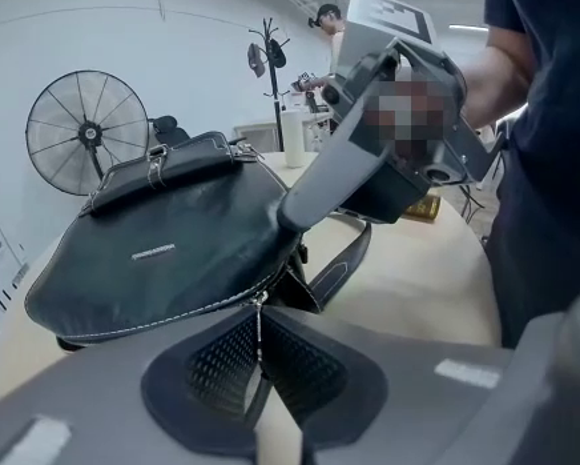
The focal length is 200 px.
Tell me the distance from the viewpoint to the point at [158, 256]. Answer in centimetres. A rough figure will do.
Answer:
13 cm
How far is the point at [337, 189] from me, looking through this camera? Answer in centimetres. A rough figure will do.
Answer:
11 cm
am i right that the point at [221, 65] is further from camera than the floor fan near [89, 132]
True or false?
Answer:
True
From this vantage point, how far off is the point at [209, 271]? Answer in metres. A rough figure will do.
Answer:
0.12 m
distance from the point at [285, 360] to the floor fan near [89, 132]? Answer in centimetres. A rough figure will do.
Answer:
150 cm
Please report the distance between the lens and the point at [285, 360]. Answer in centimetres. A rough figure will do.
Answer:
9 cm
